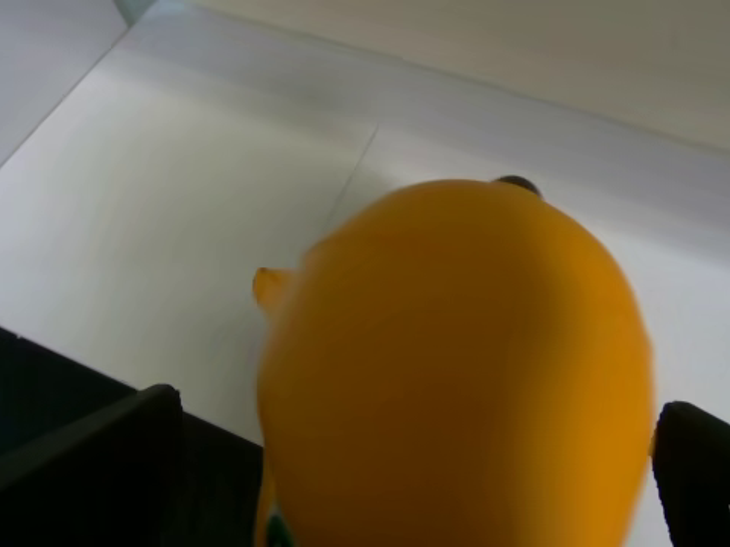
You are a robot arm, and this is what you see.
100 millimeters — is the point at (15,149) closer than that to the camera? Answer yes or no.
no
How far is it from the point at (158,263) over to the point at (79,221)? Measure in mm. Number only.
46
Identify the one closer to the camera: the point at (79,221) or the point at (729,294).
point at (729,294)
